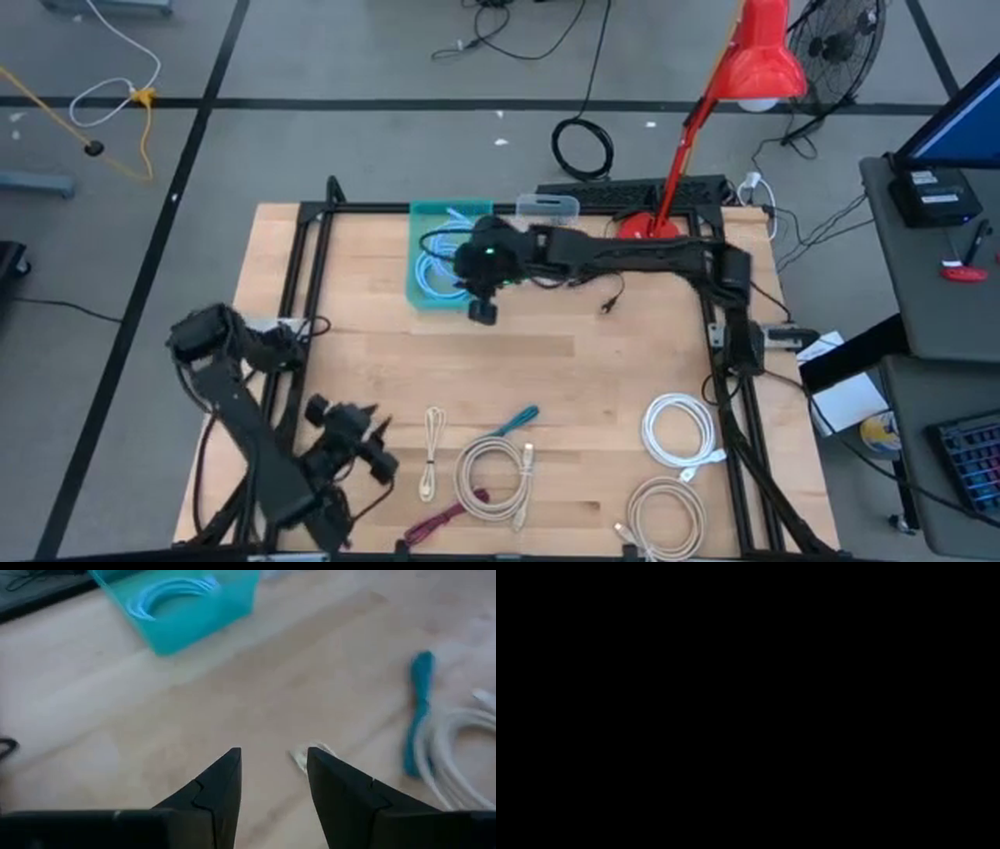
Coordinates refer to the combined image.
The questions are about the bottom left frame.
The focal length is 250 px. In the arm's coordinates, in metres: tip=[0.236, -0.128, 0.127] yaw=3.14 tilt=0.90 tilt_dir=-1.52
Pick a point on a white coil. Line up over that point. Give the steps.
White coil: pixel (457, 744)
Going straight down, the gripper lands at: (272, 813)
Gap right in the image ≈ 0.194 m
Gap up in the image ≈ 0.063 m
Image right, in the arm's axes = (cos(yaw), sin(yaw)) = (cos(3.14), sin(3.14)) = (-1.000, 0.002)
Image up, in the arm's axes = (-sin(yaw), cos(yaw)) = (-0.002, -1.000)
Move = gap right × image right + gap up × image up = 0.194 × (-1.000, 0.002) + 0.063 × (-0.002, -1.000) = (-0.194, -0.063) m
Goal = tip + move = (0.236, -0.128) + (-0.194, -0.063) = (0.042, -0.191) m
Length of the move = √((-0.194)² + (-0.063)²) = 0.204 m
Lined up before moving (within 0.02 m)? 0.204 ≥ 0.02, so no
